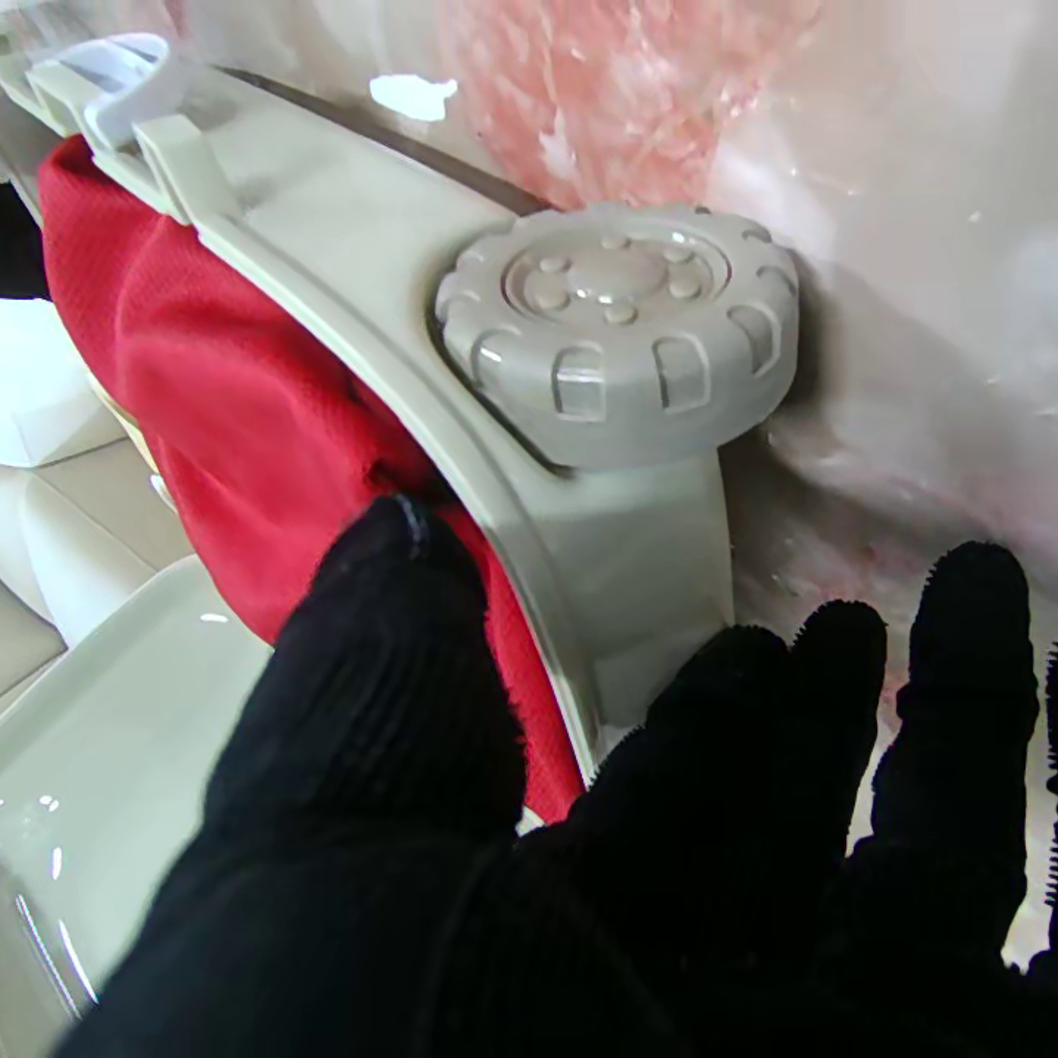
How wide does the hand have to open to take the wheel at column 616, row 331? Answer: 5.2cm
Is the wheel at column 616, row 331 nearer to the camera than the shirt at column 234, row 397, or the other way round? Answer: The wheel
